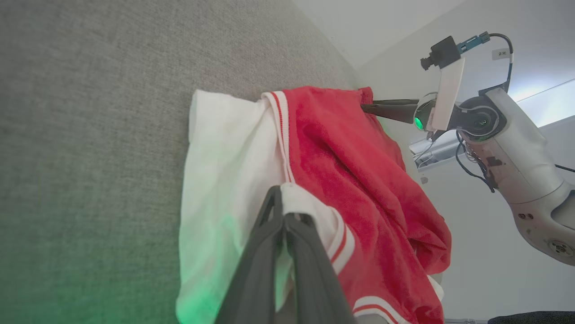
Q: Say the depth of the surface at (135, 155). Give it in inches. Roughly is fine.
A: 4 in
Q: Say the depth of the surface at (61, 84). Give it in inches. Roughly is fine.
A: 3 in
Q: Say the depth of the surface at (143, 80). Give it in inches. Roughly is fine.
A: 4 in
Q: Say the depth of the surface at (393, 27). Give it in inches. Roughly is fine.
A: 24 in
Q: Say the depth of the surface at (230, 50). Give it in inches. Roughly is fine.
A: 6 in
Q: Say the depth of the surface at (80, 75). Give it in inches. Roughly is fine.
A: 3 in
